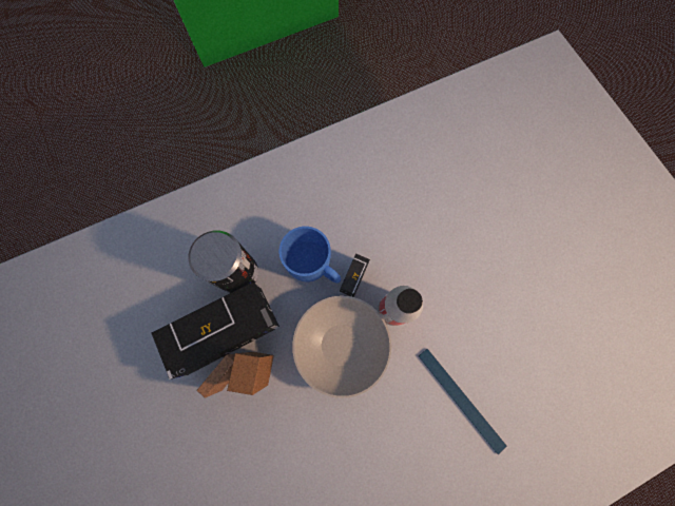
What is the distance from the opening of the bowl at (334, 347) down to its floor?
4 centimeters
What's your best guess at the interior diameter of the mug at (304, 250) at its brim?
7 centimeters
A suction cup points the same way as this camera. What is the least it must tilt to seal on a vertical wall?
76°
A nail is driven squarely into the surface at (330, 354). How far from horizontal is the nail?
89°
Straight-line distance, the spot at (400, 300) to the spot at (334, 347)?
15 centimeters
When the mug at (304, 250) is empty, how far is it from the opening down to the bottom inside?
6 centimeters
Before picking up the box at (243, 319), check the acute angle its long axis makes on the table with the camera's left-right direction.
28°
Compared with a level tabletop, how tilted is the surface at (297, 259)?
0°
